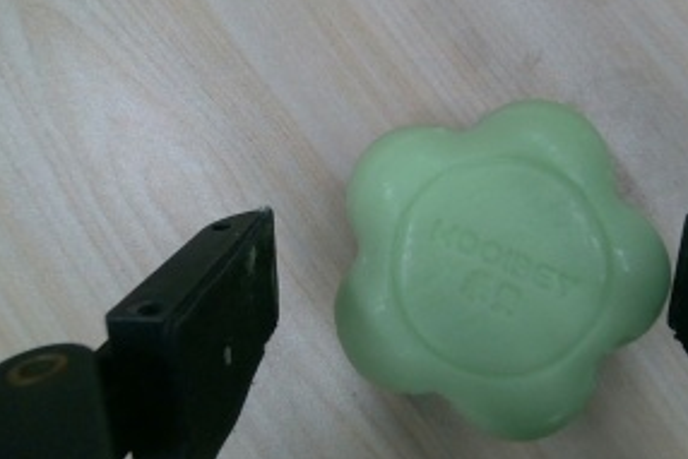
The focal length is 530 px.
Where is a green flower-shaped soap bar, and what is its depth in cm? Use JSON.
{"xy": [503, 265], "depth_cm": 9.3}
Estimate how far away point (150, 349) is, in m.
0.06
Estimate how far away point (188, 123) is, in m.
0.13
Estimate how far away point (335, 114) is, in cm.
13.2
